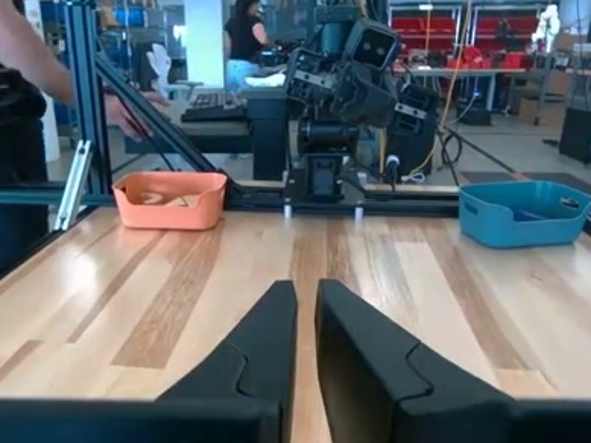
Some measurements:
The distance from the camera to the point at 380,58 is 23.2 inches.
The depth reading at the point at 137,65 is 141.6 inches.
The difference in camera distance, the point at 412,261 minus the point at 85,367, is 8.6 inches.
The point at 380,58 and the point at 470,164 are 148.0 inches apart.
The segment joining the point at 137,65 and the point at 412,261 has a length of 137.2 inches.
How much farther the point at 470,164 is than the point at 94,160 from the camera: 131.9 inches.
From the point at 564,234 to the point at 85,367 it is 23.3 inches.
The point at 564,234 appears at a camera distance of 26.0 inches.
